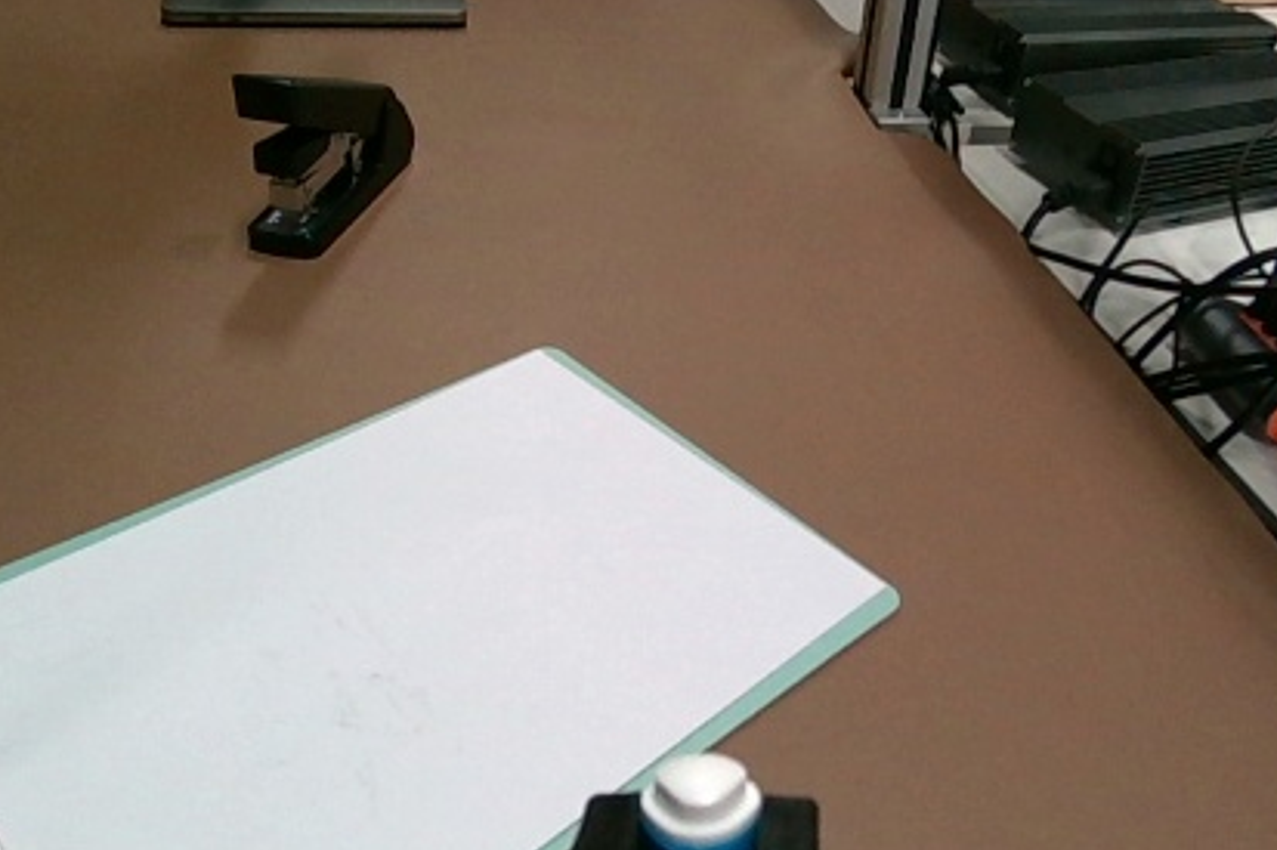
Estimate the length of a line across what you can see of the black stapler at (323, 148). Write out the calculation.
True size ≈ 8.5 cm
Edges: (323, 81), (323, 251)
Apparent size = 251 − 81 = 170 px
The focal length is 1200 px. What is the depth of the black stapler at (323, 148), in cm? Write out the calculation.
Distance from the camera = focal length × true size / apparent size = 1200 × 8.5 / 170 = 60.0 cm
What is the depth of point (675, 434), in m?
0.524
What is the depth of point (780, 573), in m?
0.462
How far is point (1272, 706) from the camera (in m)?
0.435
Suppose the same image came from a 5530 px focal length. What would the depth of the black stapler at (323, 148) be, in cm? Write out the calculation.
Distance from the camera = focal length × true size / apparent size = 5530 × 8.5 / 170 = 276.5 cm
